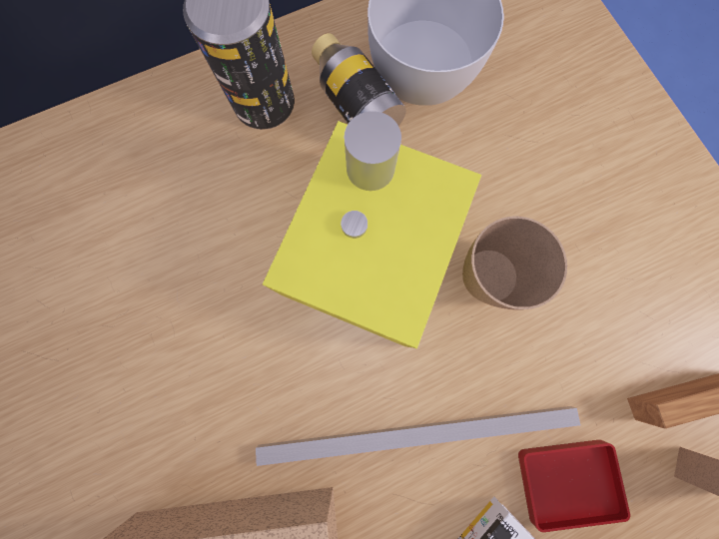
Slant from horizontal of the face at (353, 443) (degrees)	0
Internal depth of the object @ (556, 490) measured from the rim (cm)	1.0
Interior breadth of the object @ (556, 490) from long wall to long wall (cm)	5.9
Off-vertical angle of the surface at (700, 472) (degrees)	0
